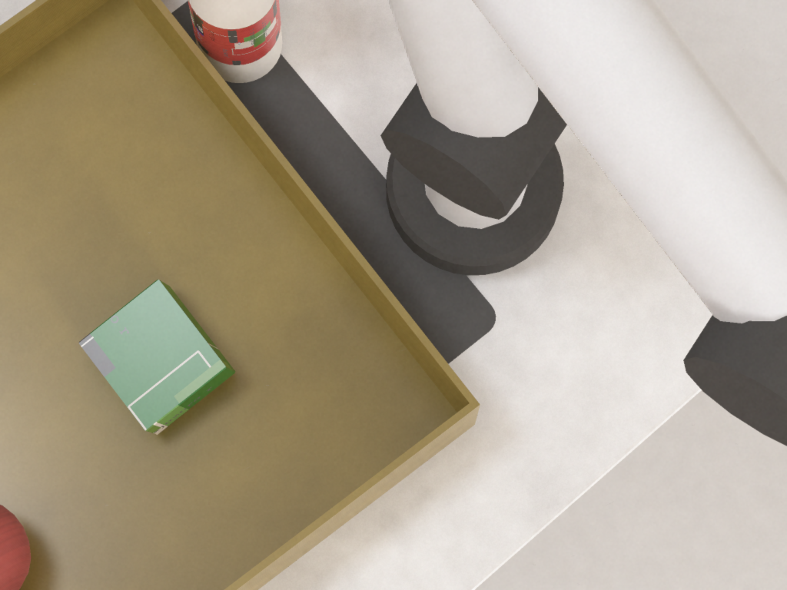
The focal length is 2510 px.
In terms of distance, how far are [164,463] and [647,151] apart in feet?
1.902

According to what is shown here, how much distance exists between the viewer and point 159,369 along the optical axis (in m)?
1.670

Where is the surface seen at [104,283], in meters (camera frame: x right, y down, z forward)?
(-0.198, -0.008, 1.724)

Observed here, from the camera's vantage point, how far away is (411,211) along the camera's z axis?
5.590ft

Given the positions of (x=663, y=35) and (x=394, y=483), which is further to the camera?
(x=394, y=483)

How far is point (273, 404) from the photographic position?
5.600 feet

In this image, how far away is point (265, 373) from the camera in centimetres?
171.2

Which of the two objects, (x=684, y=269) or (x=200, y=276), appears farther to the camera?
(x=200, y=276)

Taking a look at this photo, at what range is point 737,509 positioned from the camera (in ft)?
7.801

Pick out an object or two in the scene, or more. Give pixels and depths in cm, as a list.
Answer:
- box (157, 357): 167.1 cm

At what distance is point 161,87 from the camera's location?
1.756 m

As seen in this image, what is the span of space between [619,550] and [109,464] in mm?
794

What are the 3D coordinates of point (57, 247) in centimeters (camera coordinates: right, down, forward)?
(-23.1, -3.2, 172.9)

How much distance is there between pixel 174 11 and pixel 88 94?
0.281ft

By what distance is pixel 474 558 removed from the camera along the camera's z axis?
1.688 meters

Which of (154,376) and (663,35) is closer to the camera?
(663,35)

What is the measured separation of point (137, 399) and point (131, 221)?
13.7 centimetres

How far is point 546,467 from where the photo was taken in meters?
1.703
